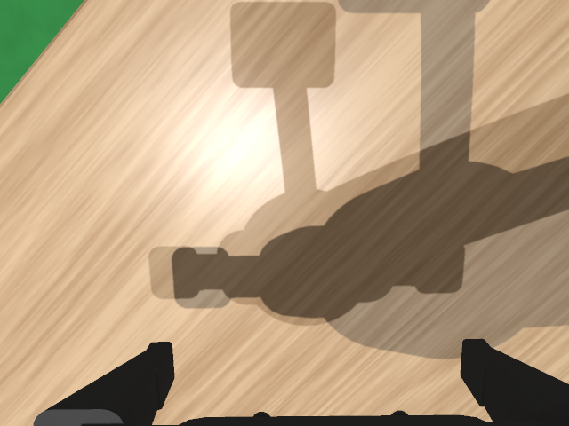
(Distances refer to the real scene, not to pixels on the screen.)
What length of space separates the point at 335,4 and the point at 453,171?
0.324ft

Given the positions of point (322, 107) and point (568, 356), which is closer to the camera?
point (322, 107)

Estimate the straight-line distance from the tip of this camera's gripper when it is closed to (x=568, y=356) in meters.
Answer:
0.17

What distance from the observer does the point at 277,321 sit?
0.25 m

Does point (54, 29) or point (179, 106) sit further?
point (54, 29)

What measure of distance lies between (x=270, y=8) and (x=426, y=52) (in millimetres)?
76

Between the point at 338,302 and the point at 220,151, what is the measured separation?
10.1 cm

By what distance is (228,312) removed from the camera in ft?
0.83

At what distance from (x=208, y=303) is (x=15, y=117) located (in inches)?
5.17

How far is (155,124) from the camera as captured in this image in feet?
0.75

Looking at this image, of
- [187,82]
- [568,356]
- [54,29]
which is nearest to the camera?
[187,82]

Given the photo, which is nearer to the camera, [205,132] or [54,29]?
[205,132]

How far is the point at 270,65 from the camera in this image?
222 millimetres

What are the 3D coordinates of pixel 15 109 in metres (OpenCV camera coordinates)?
(-0.128, -0.049, 0.225)

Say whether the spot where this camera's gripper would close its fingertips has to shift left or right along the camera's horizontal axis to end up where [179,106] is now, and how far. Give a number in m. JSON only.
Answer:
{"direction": "left", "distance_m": 0.062}

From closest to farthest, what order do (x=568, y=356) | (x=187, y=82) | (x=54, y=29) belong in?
1. (x=187, y=82)
2. (x=568, y=356)
3. (x=54, y=29)

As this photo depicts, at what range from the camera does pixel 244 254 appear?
0.802 feet

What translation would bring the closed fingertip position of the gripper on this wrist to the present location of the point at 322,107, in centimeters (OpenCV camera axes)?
(0.6, -10.4, 5.7)

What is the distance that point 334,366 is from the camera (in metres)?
0.26

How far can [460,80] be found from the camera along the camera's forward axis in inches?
8.90

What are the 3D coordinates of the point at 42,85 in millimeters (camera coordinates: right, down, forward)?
(-114, -60, 222)

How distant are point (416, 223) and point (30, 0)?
0.99 m

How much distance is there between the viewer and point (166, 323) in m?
0.25

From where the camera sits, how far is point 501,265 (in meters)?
0.25

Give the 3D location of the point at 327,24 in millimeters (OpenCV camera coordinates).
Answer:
(20, -87, 219)

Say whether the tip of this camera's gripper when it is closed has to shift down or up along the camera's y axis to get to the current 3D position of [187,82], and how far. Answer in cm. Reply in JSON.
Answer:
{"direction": "up", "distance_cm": 11.5}

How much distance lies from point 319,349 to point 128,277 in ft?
0.36
